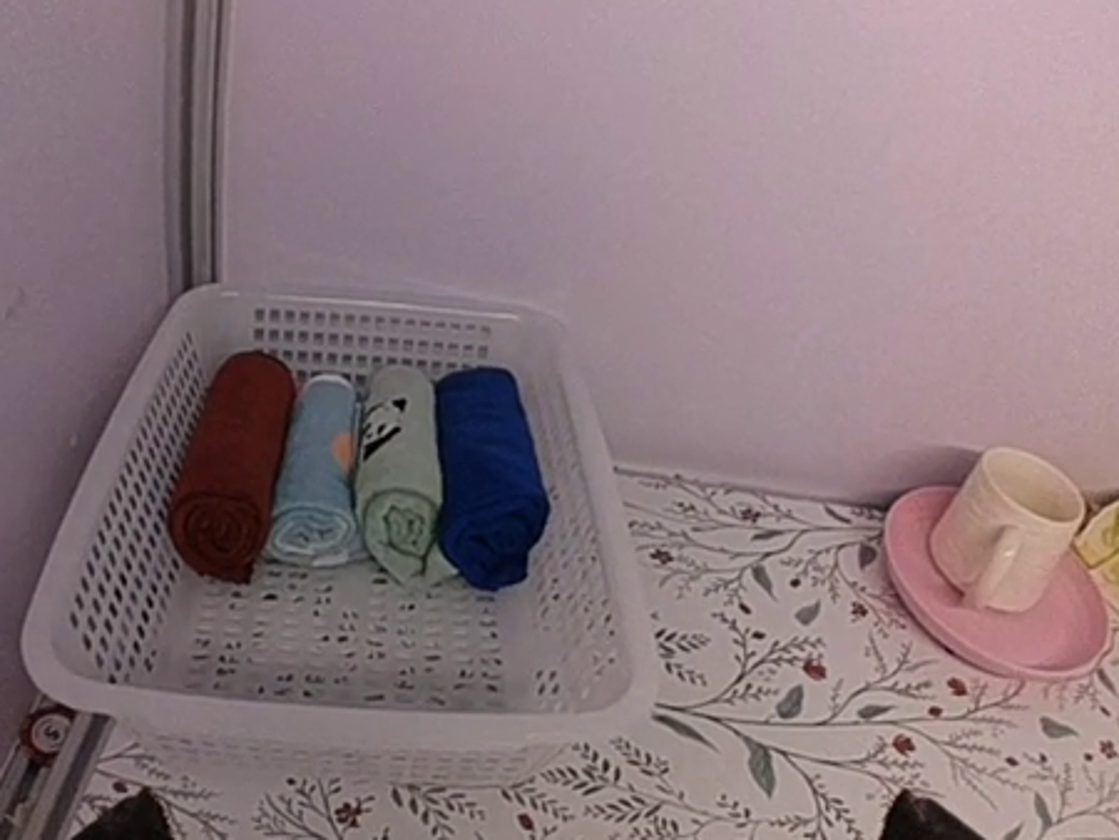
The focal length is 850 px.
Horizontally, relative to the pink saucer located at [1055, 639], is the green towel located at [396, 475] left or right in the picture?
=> left
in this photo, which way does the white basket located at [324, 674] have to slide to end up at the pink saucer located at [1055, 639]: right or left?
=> right
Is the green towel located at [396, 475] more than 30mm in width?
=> yes
